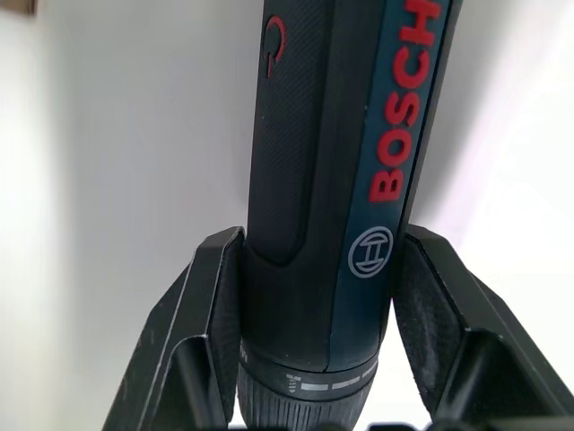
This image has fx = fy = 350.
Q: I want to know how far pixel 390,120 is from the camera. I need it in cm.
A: 6.3
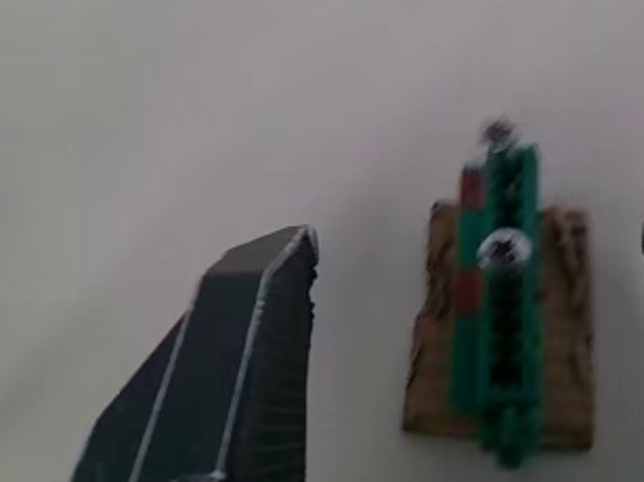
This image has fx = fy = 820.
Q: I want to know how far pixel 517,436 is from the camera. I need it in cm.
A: 11.1
